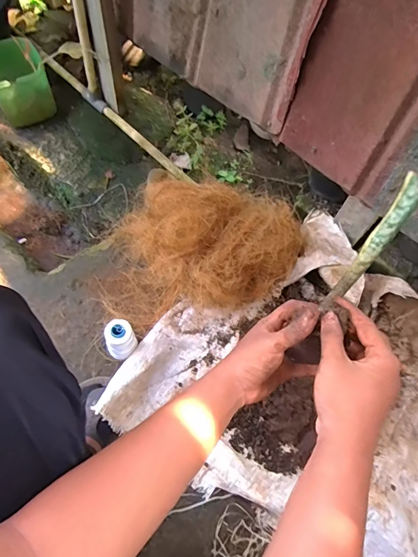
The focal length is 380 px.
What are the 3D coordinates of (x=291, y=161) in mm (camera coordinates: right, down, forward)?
(226, -318, 1032)

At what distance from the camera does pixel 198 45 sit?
73.0 centimetres

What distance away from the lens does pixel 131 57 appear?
1022 mm

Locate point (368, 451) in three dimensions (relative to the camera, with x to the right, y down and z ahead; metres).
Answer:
(0.144, 0.156, 0.340)

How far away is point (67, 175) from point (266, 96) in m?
0.542

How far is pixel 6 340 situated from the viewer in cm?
31.7

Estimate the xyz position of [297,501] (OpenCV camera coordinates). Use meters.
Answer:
(0.080, 0.202, 0.342)

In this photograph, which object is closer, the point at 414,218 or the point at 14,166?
the point at 414,218

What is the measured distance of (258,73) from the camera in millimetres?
685

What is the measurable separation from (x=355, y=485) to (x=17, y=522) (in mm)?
285

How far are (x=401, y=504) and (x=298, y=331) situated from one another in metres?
0.483

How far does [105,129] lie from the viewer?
95.6cm

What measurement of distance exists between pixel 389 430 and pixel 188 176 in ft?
2.325

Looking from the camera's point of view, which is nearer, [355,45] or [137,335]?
[355,45]

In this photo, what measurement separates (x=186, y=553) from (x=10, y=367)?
51.4cm

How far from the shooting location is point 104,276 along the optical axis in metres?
0.832

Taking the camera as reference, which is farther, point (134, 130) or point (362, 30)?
point (134, 130)

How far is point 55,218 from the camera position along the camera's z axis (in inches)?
41.02

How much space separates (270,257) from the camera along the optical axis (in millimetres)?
764

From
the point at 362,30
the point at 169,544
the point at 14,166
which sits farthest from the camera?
the point at 14,166

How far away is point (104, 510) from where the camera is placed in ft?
1.043

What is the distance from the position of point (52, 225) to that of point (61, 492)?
835 mm

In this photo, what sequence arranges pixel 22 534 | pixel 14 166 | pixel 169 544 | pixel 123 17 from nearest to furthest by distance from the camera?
1. pixel 22 534
2. pixel 169 544
3. pixel 123 17
4. pixel 14 166
